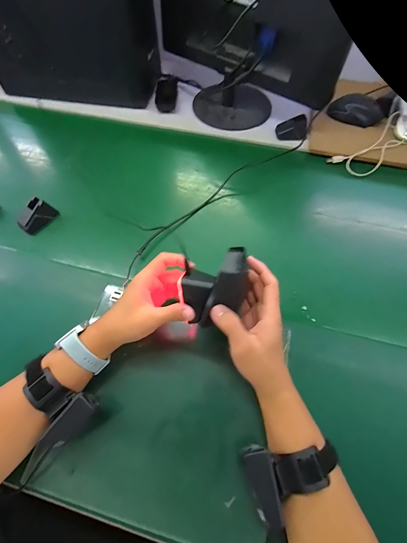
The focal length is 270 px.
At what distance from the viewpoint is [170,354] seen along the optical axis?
423mm

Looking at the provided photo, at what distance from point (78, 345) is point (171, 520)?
0.773ft

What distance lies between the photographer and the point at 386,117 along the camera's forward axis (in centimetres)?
60.9

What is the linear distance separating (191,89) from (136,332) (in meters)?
0.64

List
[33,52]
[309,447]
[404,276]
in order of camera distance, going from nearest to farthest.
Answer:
1. [309,447]
2. [404,276]
3. [33,52]

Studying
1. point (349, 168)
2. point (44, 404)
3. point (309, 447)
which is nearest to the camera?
point (309, 447)

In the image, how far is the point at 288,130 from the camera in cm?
59.5

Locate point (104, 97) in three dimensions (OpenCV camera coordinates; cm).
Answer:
(-27.2, -47.5, 73.3)

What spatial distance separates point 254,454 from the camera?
287 millimetres

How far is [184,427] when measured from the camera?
0.38 metres

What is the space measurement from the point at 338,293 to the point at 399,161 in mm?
303

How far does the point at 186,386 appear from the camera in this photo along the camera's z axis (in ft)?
1.33

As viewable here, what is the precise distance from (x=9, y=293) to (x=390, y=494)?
0.81m

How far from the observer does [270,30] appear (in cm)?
51.2

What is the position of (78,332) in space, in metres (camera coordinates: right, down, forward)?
(-0.160, 0.078, 0.342)

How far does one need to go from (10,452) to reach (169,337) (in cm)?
22.7

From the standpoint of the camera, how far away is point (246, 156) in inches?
23.90

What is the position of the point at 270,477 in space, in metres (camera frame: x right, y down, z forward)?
(0.069, 0.212, 0.276)

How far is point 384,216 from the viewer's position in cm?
52.3

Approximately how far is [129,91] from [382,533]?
1.10m

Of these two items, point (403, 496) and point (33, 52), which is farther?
point (33, 52)

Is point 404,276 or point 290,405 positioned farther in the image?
point 404,276
